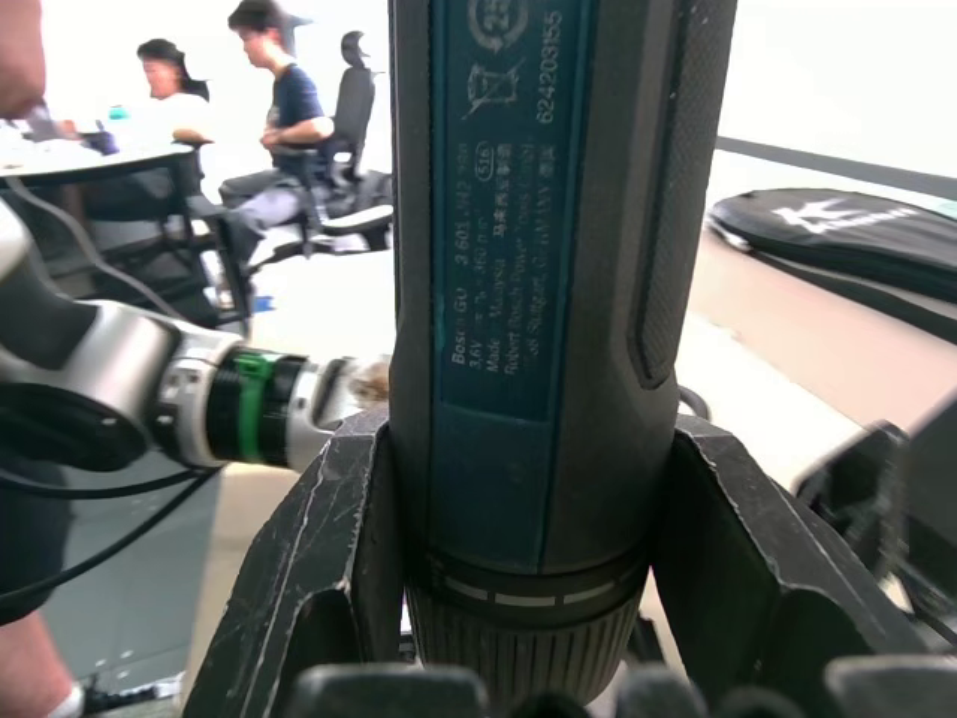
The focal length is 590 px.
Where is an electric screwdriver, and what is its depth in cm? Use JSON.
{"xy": [557, 120], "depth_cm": 5.6}
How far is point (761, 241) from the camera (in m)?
0.661
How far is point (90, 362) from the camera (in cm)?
25.5
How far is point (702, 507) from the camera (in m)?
0.070
